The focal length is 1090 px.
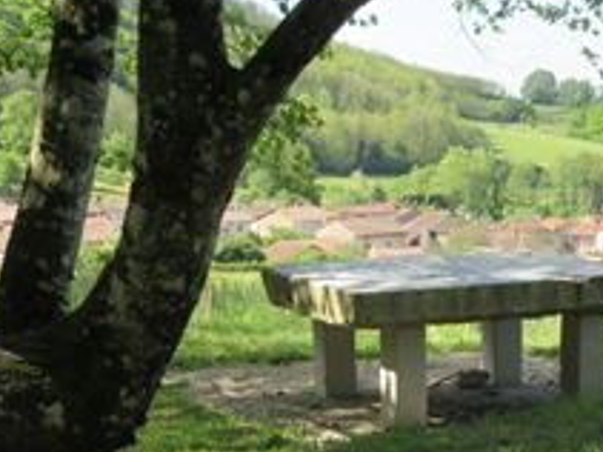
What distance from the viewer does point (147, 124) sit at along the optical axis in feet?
12.2

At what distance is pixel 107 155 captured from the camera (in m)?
6.16

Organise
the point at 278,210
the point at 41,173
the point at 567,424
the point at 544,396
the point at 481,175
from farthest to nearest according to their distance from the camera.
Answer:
the point at 481,175 > the point at 278,210 > the point at 544,396 > the point at 567,424 > the point at 41,173

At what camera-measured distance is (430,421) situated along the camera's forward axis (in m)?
6.83

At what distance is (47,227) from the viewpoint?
439cm

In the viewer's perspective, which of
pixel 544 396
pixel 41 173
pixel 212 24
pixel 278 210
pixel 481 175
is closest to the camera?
pixel 212 24

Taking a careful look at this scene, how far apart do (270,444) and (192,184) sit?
3.14 m

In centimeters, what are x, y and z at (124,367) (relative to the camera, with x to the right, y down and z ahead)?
(-60, 49, 373)

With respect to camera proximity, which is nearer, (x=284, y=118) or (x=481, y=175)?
(x=284, y=118)

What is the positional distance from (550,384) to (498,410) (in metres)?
0.99

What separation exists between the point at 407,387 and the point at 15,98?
68.6ft

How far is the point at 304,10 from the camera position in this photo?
3.70 meters

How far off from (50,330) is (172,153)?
2.59 ft

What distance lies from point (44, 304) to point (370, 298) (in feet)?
8.31

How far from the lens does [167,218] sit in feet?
12.0

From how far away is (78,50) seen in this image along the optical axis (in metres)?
4.45

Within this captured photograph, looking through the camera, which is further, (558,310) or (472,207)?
(472,207)

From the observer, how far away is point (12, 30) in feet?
20.4

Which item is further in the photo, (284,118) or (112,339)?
(284,118)

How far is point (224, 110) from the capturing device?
12.0 feet

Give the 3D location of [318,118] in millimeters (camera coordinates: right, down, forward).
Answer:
(117, -661, 6917)

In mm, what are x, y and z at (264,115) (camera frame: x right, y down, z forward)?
(-119, -364, 3728)

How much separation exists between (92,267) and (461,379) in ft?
32.6
